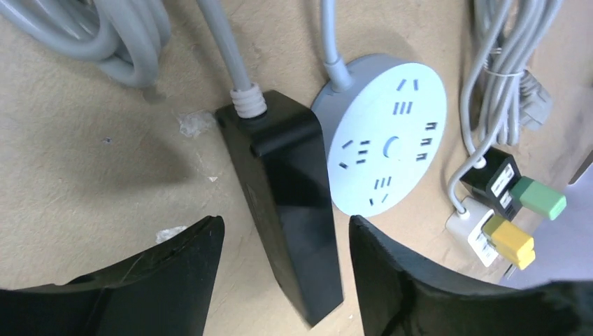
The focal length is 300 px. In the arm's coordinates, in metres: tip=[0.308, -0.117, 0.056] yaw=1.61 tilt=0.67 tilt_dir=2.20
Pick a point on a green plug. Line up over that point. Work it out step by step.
Green plug: at (540, 199)
Spot straight below the gripper: (285, 221)
Gap right in the picture ~ 0.314 m
Gap up in the picture ~ -0.085 m, ignoring height (the point only appears above the landing spot because of the viewpoint)
Picture right, in the arm's axes = (cos(yaw), sin(yaw)) = (cos(1.61), sin(1.61)) = (-0.039, 0.999)
Picture up, in the arm's axes = (-sin(yaw), cos(yaw)) = (-0.999, -0.039)
Move = gap right * picture right + gap up * picture up = 0.314 * (-0.039, 0.999) + (-0.085) * (-0.999, -0.039) = (0.073, 0.317) m
Goal = tip + move = (0.308, -0.117) + (0.073, 0.317) = (0.381, 0.200) m
Length of the move = sqrt(0.073**2 + 0.317**2) = 0.325 m
Lined up already (within 0.02 m)? 0.325 >= 0.02, so no
